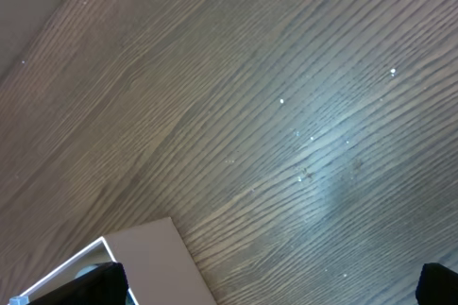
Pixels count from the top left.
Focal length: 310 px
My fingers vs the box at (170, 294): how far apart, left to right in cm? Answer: left by 10.0
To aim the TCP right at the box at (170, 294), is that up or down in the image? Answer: down
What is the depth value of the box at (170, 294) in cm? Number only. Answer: 31.1
